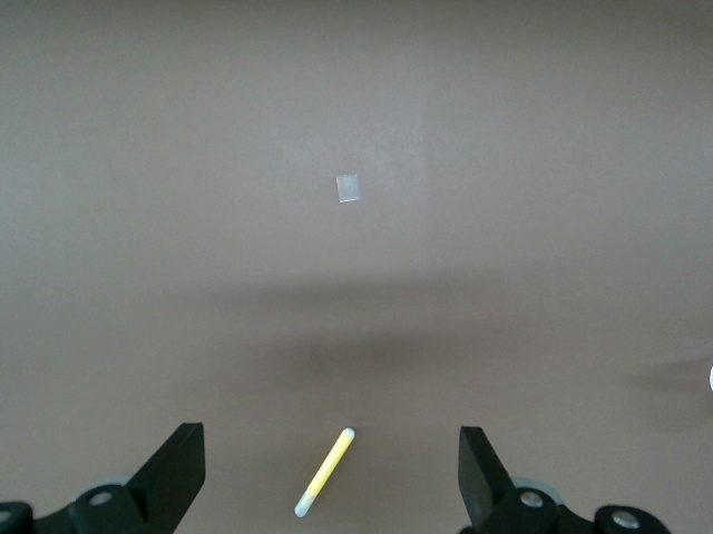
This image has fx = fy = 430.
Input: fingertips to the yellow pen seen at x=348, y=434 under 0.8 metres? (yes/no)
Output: Yes
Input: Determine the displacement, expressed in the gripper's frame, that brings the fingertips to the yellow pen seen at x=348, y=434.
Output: 0.005 metres to the left, 0.171 metres down, 0.356 metres forward
